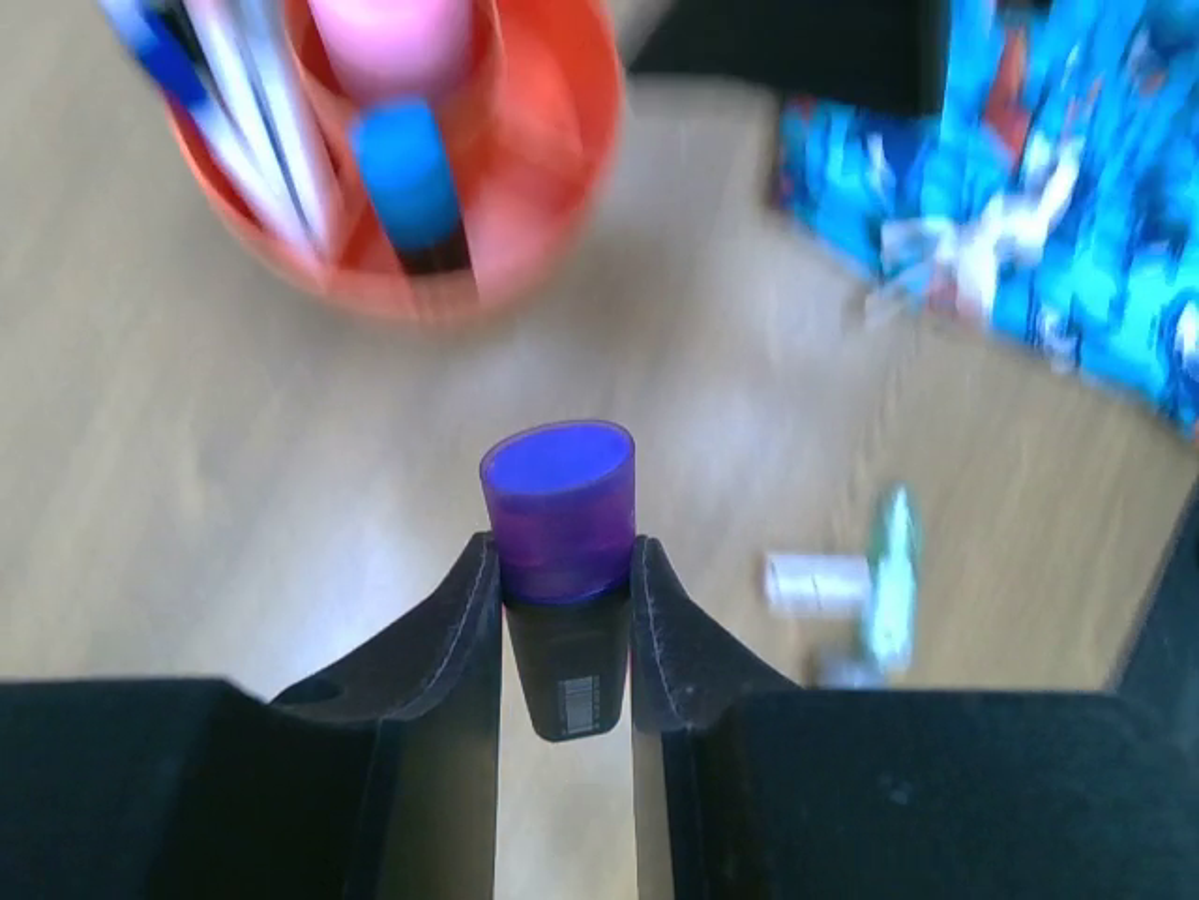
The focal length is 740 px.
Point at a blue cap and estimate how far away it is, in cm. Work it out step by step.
Pixel: (398, 145)
Edge pixels: (384, 105), (431, 246)
Apparent span = sqrt((431 - 384)^2 + (246 - 105)^2) = 149 px
True span: about 4.2 cm
Depth = focal length * true span / apparent span = 740 * 4.2 / 149 = 20.9 cm
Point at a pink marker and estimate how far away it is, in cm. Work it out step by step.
Pixel: (394, 47)
Edge pixels: (328, 52), (469, 52)
Apparent span = 469 - 328 = 141 px
True span: about 4.0 cm
Depth = focal length * true span / apparent span = 740 * 4.0 / 141 = 21.0 cm
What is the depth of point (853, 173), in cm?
33.6
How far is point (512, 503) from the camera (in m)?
0.116
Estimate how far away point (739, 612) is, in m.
0.364
